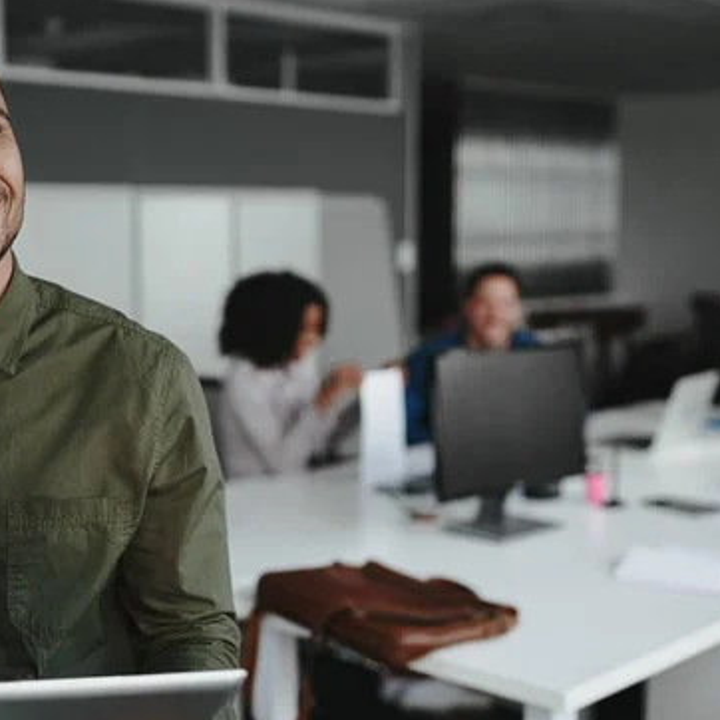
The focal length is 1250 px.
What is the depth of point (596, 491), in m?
3.54
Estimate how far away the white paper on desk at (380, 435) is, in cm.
367.8
